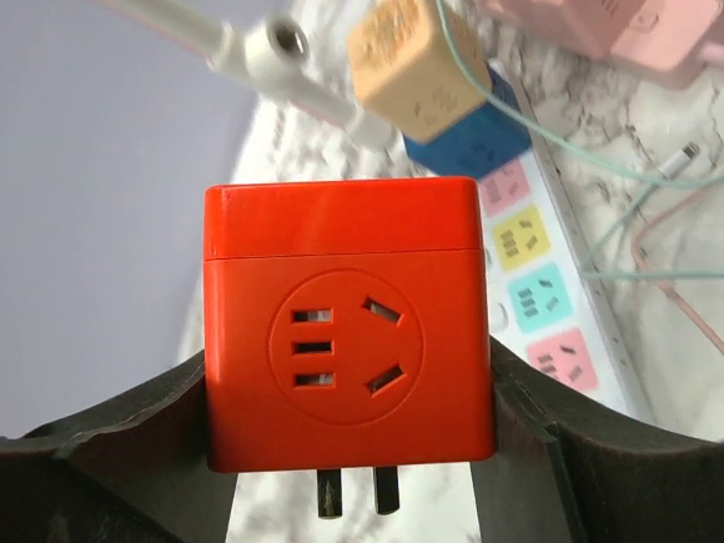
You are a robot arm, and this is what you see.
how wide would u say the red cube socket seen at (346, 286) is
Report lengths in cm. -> 5.8 cm
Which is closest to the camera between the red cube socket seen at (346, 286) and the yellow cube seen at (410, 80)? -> the red cube socket
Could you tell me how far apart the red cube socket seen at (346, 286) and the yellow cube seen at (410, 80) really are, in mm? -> 184 mm
